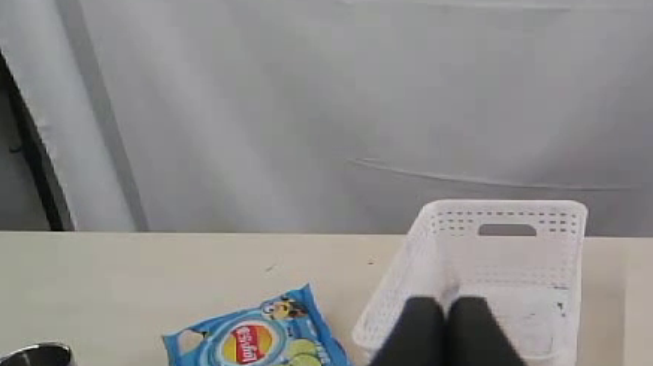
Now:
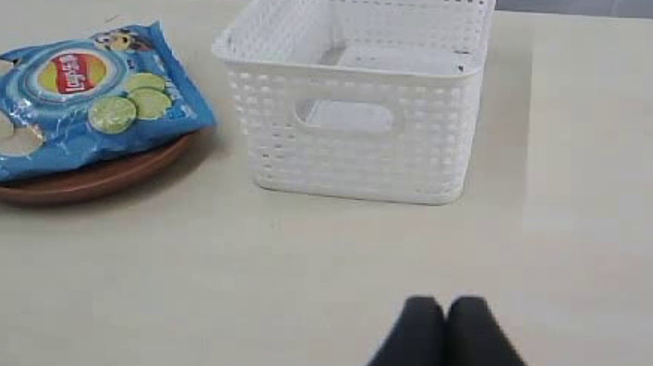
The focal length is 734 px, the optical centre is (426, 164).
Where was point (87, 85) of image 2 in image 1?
[258, 355]
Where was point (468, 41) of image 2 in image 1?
[564, 278]
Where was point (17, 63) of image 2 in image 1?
[205, 335]
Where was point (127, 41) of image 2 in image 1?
[287, 308]
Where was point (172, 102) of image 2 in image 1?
[322, 365]
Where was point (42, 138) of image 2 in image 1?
out of view
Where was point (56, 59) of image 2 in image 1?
[234, 331]
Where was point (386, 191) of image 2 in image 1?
out of view
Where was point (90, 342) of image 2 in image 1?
out of view
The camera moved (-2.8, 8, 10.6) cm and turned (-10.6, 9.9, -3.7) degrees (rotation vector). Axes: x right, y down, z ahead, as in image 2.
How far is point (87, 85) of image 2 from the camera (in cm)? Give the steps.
Same point in image 1: (258, 355)
Lens distortion: small
Without the rotation = (258, 355) rotated by (10.6, -9.9, 3.7) degrees = (116, 206)
Disparity in y = 206 - 85 = 121 px
Pixels from centre = 206 - 164 = 42 px
Depth = (focal length * move down - pixels from centre * move ahead) / disparity = (734 * 8 - 42 * 10.6) / 121 = (5872 - 445.2) / 121 = 5426.8 / 121 = 44.8 cm
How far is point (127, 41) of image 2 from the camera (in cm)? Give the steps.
Same point in image 1: (287, 308)
Lens distortion: small
Without the rotation = (287, 308) rotated by (10.6, -9.9, 3.7) degrees = (148, 160)
Disparity in y = 160 - 41 = 119 px
Pixels from centre = 160 - 164 = -4 px
Depth = (focal length * move down - pixels from centre * move ahead) / disparity = (734 * 8 - (-4) * 10.6) / 119 = (5872 - (-42.4)) / 119 = 5914.4 / 119 = 49.7 cm
